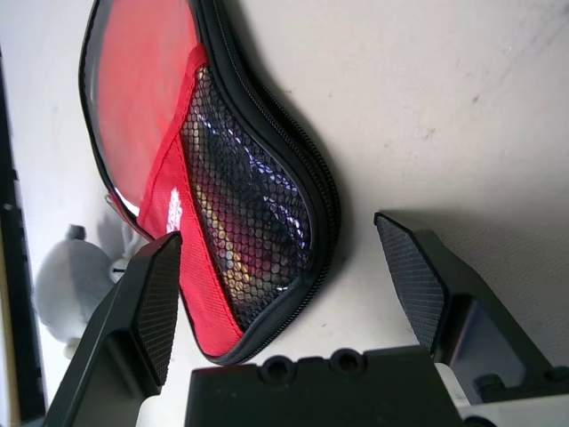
1. Point column 493, row 91 — depth?
10.7 cm
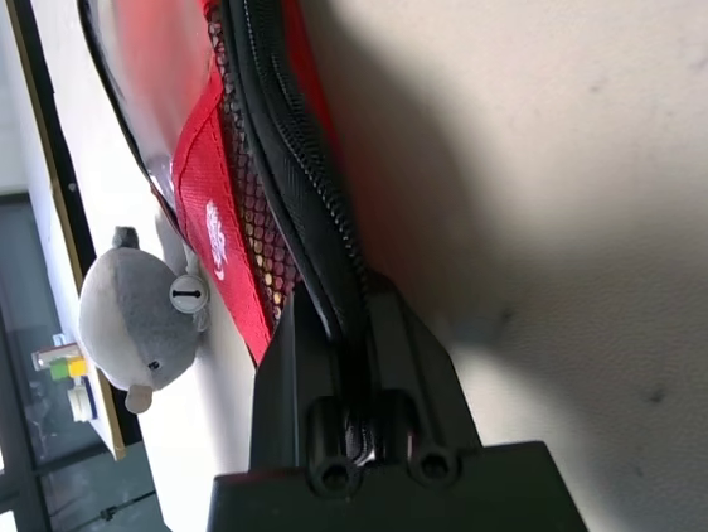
2. Point column 371, row 332 — depth?
9.7 cm
